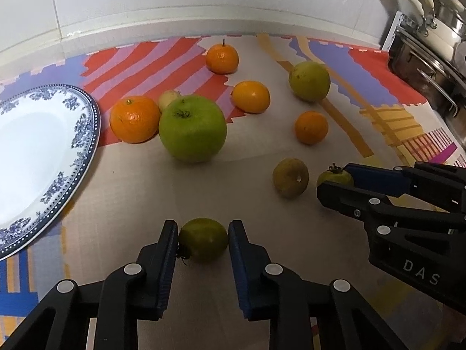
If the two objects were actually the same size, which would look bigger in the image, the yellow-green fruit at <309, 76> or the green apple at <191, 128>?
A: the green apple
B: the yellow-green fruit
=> A
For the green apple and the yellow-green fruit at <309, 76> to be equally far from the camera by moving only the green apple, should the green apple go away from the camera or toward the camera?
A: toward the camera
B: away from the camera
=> B
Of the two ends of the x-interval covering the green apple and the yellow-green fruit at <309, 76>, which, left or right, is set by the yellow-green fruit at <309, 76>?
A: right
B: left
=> A
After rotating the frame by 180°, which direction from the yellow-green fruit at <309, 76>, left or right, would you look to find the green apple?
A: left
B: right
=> B
